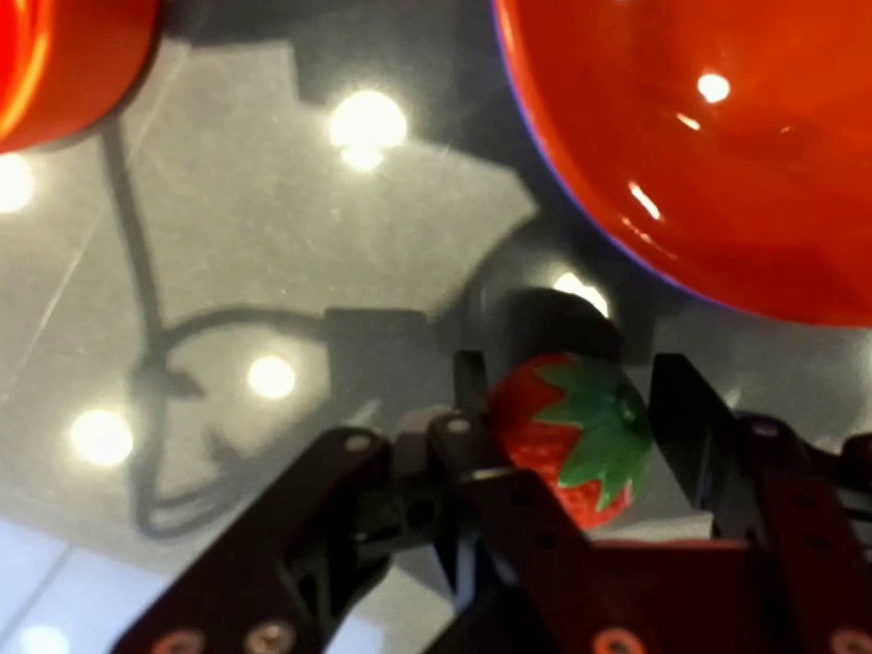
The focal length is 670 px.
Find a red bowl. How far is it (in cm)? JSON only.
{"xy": [798, 163], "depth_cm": 15.6}
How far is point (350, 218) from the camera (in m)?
0.176
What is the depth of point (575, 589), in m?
0.076
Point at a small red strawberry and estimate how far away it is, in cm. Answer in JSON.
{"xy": [571, 436], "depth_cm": 14.9}
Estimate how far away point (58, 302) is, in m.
0.191
